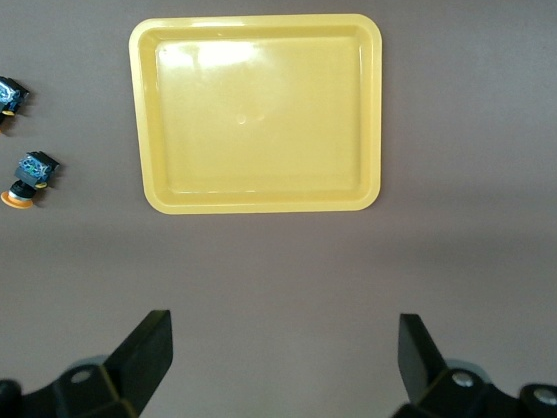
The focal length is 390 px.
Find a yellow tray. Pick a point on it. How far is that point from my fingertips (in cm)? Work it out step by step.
Where the fingertips would meet: at (289, 320), depth ~ 16.4 cm
Yellow tray: at (257, 113), depth ~ 55.2 cm
Forward = object depth - fingertip depth = 55.2 - 16.4 = 38.8 cm
Right of the fingertips ~ -7.0 cm
Down from the fingertips ~ -15.4 cm
Distance = sqrt(forward**2 + right**2 + down**2) = sqrt(38.8**2 + (-7.0)**2 + (-15.4)**2) = 42.3 cm
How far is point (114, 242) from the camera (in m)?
0.590
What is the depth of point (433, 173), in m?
0.567
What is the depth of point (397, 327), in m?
0.613
